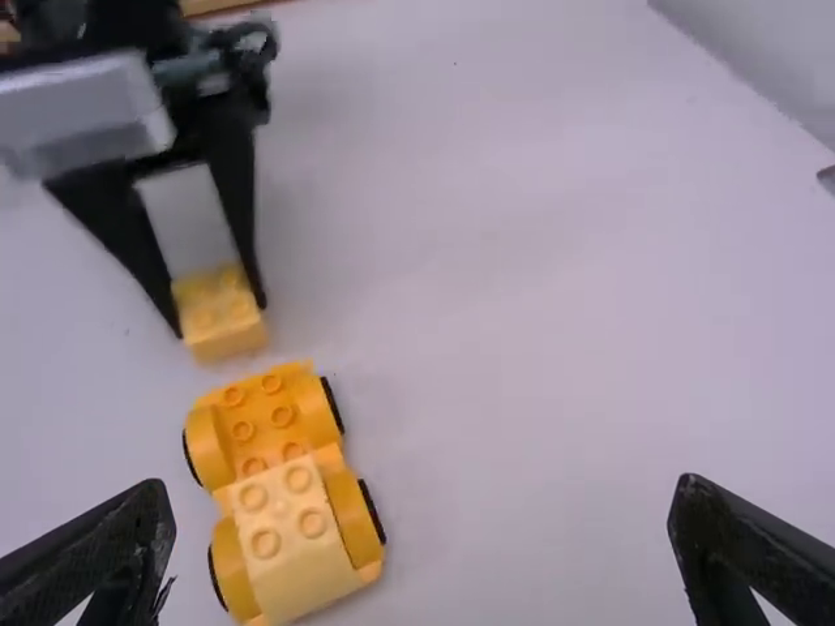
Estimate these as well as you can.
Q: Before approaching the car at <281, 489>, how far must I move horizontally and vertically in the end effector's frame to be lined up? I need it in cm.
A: 4.9 to the left / 5.9 down
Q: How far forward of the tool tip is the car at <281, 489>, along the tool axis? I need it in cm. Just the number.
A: 6.4
